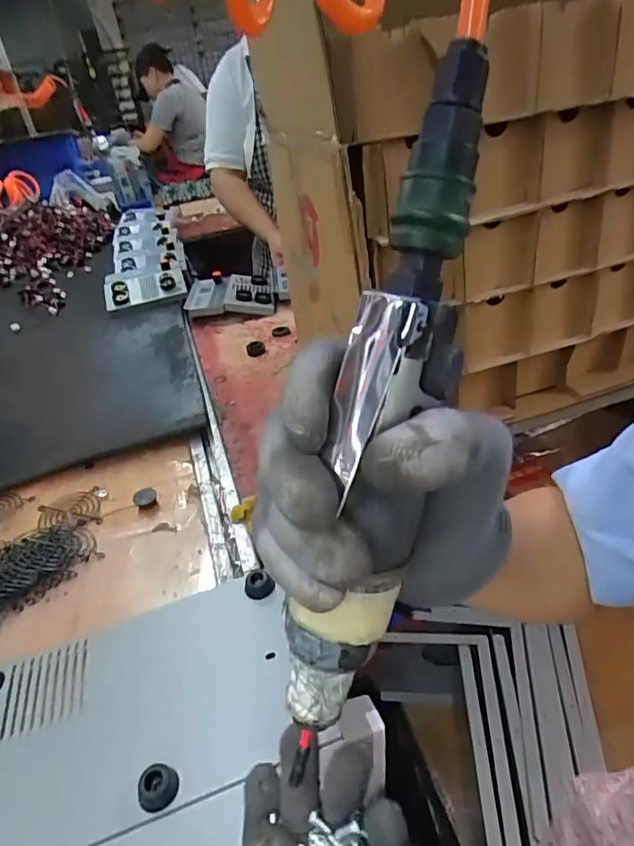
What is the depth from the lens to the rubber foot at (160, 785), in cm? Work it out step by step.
Edge pixels: (156, 763), (156, 813)
Real size across the view ≈ 3.1 cm
Apparent size = 813 - 763 = 50 px
Focal length ≈ 530 px
Distance from the camera = focal length · real size / apparent size = 530 · 3.1 / 50 = 32.9 cm
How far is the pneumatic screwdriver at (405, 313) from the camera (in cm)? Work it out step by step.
Edge pixels: (475, 41), (341, 513)
Real size across the view ≈ 16.4 cm
Apparent size = √((475 - 341)² + (513 - 41)²) = 491 px
Distance from the camera = focal length · real size / apparent size = 530 · 16.4 / 491 = 17.7 cm
